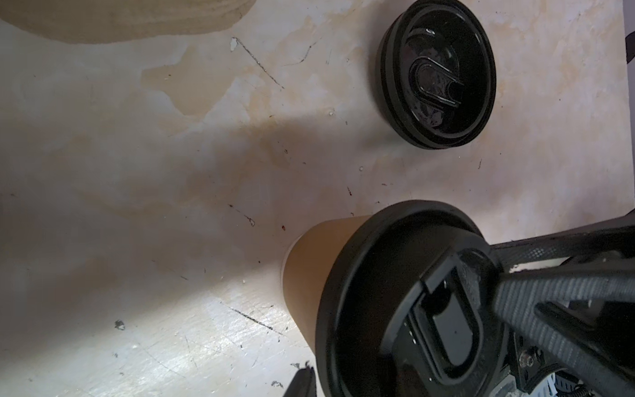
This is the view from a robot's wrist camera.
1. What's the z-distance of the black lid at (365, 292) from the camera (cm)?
Looks like 9.7 centimeters.
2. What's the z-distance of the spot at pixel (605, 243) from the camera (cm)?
Looks like 12.5 centimeters.
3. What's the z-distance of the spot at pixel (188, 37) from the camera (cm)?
Looks like 16.8 centimeters.
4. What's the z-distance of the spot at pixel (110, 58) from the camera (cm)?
Looks like 15.5 centimeters.
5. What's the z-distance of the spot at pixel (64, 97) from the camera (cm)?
Looks like 14.8 centimeters.
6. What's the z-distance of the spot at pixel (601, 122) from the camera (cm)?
Looks like 35.9 centimeters.
